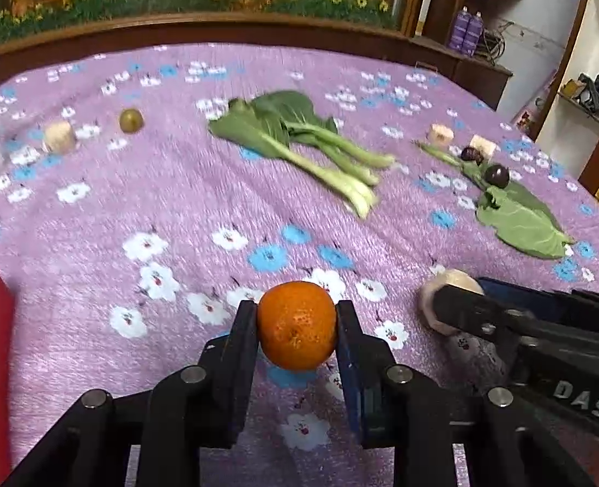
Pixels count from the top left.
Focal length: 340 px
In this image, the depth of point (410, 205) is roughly 252 millimeters.
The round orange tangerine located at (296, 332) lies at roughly 104 millimeters from the camera.
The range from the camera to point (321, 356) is 107 millimeters.
